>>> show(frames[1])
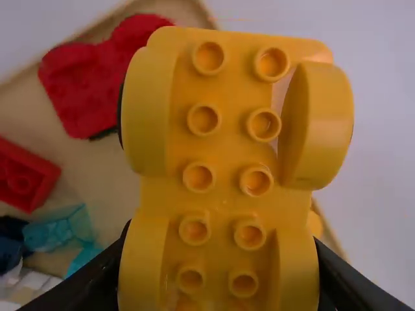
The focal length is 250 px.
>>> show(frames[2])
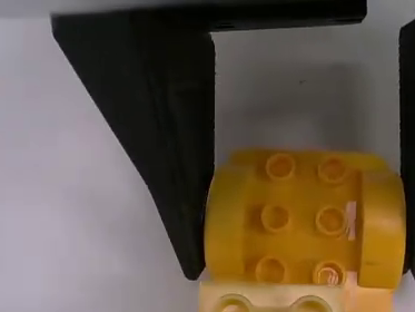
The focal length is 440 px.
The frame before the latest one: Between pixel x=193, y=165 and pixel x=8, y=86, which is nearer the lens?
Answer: Pixel x=193, y=165.
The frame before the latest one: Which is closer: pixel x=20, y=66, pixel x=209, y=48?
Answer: Pixel x=209, y=48.
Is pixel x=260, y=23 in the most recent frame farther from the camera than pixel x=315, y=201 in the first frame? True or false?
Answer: False.
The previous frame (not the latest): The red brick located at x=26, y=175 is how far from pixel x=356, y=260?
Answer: ~11.0 inches.
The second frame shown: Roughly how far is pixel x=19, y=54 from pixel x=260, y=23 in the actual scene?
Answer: ~4.9 inches.
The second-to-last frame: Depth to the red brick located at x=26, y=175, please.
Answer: ~6.7 inches.
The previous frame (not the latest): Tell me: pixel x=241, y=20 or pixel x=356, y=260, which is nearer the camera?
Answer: Pixel x=241, y=20.
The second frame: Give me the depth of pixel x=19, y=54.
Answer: ~8.1 inches.
